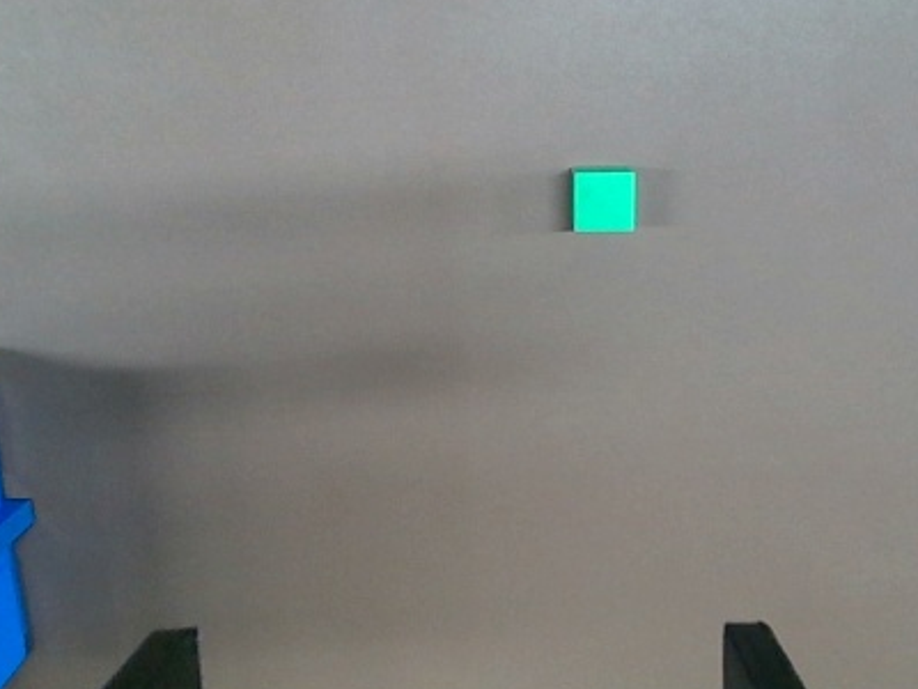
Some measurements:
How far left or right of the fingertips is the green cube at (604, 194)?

Right by 6.2 cm

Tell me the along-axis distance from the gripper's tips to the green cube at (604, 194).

36.6 cm

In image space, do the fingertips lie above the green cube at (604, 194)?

No

